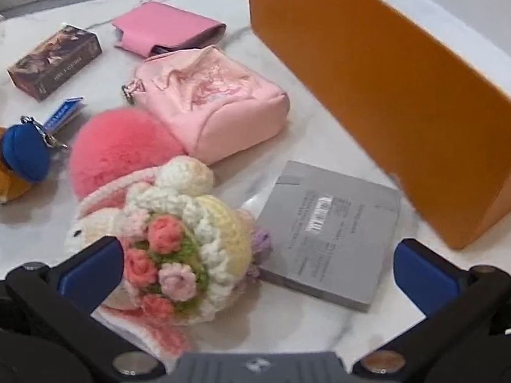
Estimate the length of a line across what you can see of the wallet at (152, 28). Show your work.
Physical size ≈ 9.2 cm
Edges: (117, 35), (208, 18)
Size in the image = √((208 - 117)² + (35 - 18)²) = 93 px
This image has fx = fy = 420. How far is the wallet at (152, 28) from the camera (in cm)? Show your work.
Depth = focal length · physical size / size in the image = 420 · 9.2 / 93 = 41.5 cm
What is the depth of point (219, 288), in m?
0.18
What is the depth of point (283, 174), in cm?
27.7
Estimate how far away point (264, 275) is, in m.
0.24
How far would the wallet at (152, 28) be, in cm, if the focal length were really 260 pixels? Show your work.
Depth = focal length · physical size / size in the image = 260 · 9.2 / 93 = 25.7 cm
